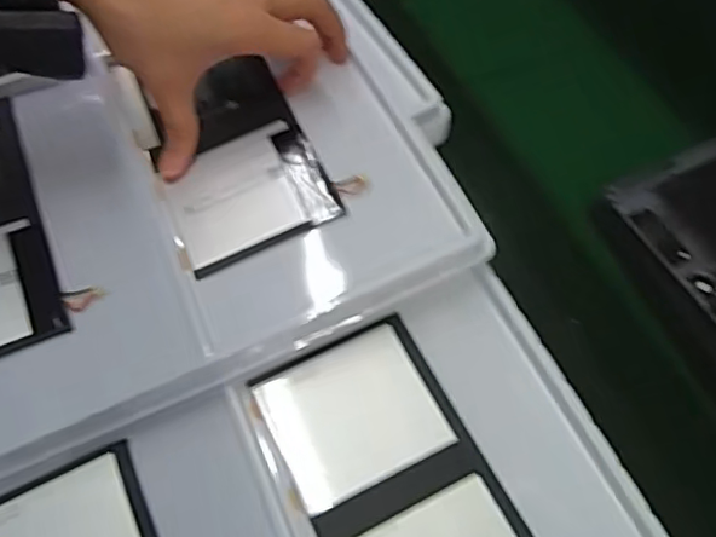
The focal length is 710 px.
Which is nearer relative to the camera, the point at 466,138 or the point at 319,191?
the point at 319,191

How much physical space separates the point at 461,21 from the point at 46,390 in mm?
552

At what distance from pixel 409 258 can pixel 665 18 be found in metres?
0.47

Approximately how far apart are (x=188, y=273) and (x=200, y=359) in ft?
0.18

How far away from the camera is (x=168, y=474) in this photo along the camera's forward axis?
0.36 meters

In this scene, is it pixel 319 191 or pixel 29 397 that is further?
pixel 319 191

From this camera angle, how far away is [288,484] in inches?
14.09

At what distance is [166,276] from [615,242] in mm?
269

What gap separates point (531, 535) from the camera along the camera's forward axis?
34.6 centimetres

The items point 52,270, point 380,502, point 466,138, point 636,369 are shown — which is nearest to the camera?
point 380,502

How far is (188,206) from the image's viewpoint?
412 mm

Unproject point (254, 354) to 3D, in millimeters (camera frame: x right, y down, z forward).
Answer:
(-52, 44, 368)

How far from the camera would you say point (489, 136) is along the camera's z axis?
500 mm

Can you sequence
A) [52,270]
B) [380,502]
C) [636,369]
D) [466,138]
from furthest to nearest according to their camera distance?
1. [466,138]
2. [636,369]
3. [52,270]
4. [380,502]

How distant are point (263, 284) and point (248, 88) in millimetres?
136

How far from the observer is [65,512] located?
0.35m

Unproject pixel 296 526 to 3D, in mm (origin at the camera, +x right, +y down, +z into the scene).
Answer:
(-29, 123, 349)

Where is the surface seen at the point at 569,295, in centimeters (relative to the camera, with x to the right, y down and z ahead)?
(14.2, 1.8, 47.2)

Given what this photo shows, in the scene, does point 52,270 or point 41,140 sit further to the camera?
point 41,140

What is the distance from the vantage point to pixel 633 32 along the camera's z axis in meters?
0.69

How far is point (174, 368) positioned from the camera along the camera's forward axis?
35.9 cm

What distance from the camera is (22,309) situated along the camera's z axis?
37.9cm

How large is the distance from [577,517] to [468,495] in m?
0.05
